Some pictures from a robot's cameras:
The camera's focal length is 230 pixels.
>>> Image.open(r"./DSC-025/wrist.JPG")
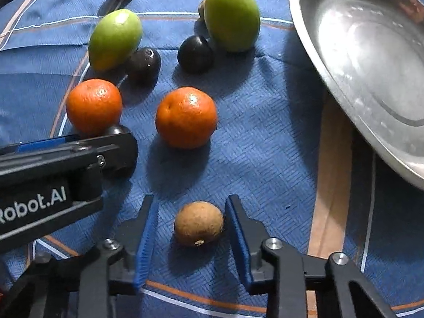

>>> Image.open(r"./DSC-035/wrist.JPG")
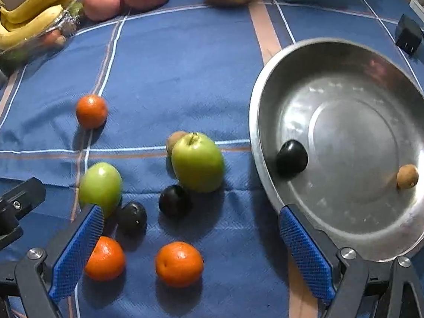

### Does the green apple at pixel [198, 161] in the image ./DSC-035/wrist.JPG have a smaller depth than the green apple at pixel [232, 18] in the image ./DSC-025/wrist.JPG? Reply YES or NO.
NO

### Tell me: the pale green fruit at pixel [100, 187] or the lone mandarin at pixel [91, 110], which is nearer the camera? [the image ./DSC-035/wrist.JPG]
pale green fruit

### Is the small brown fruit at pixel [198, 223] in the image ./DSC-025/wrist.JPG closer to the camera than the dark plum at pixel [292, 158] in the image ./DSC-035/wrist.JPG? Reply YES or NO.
YES

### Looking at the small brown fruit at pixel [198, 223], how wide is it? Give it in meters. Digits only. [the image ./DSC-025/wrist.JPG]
0.024

